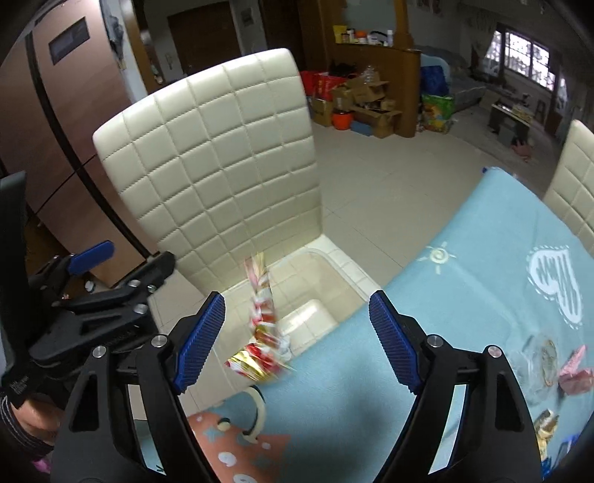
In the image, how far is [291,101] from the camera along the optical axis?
369mm

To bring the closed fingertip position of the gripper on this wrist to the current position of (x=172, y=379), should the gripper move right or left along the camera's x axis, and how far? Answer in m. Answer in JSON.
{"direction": "left", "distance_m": 0.043}

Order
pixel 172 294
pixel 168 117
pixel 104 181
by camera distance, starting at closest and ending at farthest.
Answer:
pixel 168 117
pixel 104 181
pixel 172 294

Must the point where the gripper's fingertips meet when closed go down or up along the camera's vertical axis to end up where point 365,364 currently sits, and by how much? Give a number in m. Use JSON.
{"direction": "down", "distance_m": 0.076}

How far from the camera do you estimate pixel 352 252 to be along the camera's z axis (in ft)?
3.840

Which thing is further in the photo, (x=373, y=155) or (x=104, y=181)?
(x=373, y=155)

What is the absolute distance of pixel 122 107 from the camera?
73.5 centimetres

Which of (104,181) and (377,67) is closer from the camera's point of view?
(104,181)

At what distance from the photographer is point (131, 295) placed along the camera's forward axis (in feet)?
0.324

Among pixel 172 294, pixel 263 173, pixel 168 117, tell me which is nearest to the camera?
pixel 168 117

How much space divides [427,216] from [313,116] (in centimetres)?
165.1

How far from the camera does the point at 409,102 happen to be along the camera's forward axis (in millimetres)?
1583

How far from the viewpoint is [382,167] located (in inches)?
62.42

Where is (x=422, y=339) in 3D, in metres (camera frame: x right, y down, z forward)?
(0.050, 0.040, 0.074)

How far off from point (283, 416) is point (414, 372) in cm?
15.3

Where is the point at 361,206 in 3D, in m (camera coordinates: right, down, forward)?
(0.404, -0.198, 1.366)

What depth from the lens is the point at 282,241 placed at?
1.969ft

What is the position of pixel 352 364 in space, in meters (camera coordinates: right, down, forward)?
(0.051, 0.113, 0.179)

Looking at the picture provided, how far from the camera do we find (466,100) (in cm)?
215.2

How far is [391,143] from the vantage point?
179.4cm

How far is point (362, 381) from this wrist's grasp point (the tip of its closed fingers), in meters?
0.112

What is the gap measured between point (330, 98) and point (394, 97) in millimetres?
616

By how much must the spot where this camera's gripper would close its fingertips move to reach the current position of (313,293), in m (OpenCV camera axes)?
(0.039, 0.091, 0.395)

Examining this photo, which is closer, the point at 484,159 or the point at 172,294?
the point at 172,294

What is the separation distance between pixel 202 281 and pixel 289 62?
515 millimetres

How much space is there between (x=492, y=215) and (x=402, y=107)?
6.278 feet

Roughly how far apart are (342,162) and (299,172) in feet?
4.404
